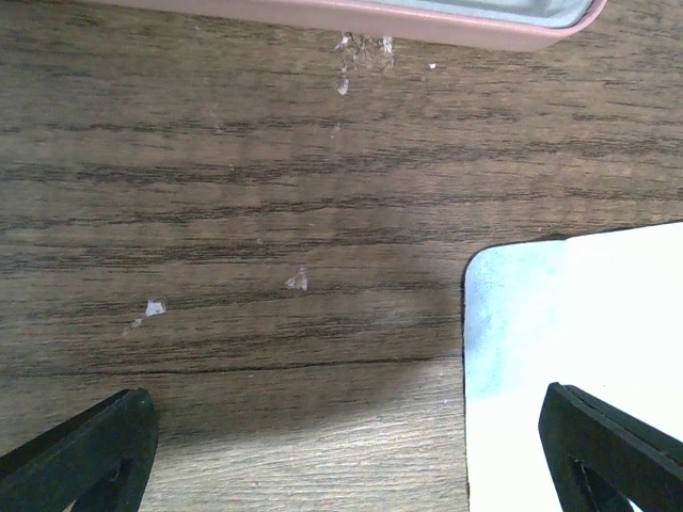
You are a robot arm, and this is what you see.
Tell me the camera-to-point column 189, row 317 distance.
About 3.9 inches.
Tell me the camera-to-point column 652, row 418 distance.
About 5.4 inches.
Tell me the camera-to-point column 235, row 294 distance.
About 3.9 inches.
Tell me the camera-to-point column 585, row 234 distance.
About 4.8 inches.
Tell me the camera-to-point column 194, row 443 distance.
About 4.0 inches.
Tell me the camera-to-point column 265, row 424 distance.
About 4.2 inches.
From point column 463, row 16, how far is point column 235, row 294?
Looks like 3.2 inches.
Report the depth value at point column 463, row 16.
Looks like 3.5 inches.
